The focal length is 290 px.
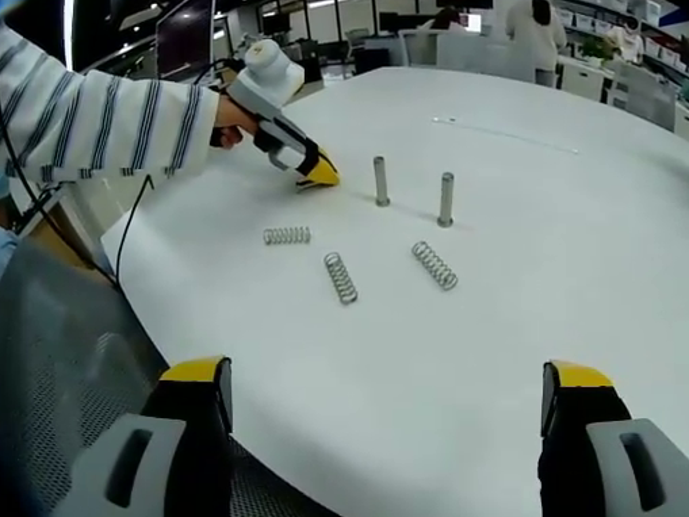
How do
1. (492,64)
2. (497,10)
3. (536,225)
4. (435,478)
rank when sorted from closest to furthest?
(435,478) → (536,225) → (492,64) → (497,10)

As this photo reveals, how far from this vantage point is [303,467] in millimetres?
151

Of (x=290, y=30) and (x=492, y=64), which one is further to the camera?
(x=290, y=30)

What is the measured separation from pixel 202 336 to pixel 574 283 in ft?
1.14

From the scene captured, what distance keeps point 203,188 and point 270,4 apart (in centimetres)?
627.4

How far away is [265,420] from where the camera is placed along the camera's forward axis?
0.18 m

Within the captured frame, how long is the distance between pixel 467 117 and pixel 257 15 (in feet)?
20.77

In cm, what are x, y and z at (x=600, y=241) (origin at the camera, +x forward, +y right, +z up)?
(22.4, 28.1, 1.4)

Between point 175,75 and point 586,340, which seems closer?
point 586,340

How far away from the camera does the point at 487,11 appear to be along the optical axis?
201.8 centimetres

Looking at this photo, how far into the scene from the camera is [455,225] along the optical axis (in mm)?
282

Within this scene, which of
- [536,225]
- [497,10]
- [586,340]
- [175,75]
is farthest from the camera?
[497,10]

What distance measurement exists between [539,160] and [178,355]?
1.751 ft

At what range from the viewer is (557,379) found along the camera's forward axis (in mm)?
63

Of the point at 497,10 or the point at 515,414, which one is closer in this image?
the point at 515,414

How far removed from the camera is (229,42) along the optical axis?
13.879 ft

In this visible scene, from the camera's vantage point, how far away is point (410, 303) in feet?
0.74

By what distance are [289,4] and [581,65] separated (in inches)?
209.28

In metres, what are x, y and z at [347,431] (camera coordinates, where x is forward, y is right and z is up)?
(0.166, -0.002, -0.114)

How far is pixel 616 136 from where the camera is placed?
0.40 meters

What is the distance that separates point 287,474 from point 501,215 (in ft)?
1.04

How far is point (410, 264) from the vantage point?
0.26m

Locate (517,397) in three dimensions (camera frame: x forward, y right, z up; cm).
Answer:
(15.4, 11.5, -9.9)
